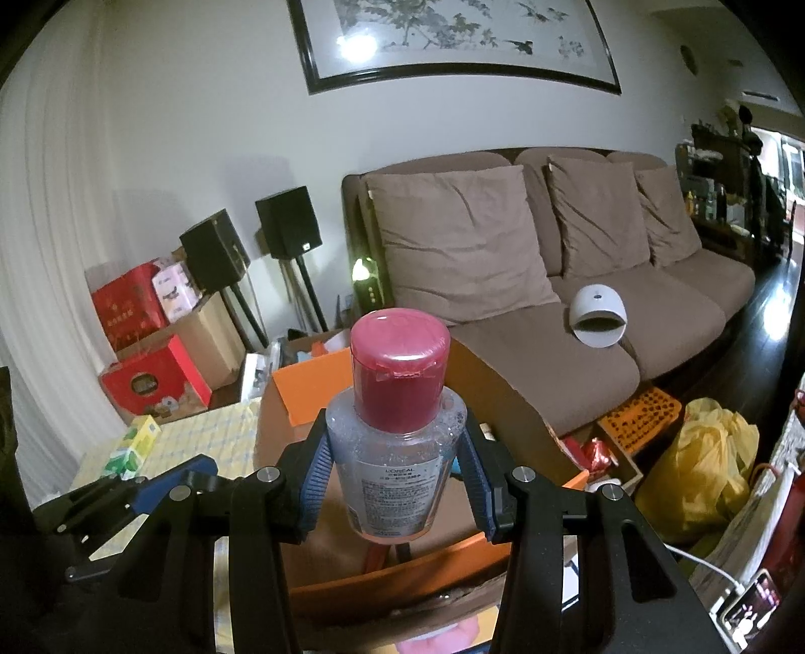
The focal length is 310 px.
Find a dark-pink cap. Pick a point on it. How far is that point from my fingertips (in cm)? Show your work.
Where the fingertips would meet: pixel (397, 419), depth ≈ 12.9 cm
Dark-pink cap: pixel (401, 348), depth ≈ 7.5 cm
Ahead = object depth - fingertip depth = 7.5 - 12.9 = -5.4 cm
Right of the fingertips ≈ 0.0 cm
Down from the fingertips ≈ -3.3 cm
Straight-line distance = sqrt(ahead^2 + right^2 + down^2) = sqrt((-5.4)^2 + 0.0^2 + (-3.3)^2) = 6.3 cm
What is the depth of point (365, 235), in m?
1.075
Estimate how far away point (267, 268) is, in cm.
114.1
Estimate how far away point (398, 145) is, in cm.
103.4
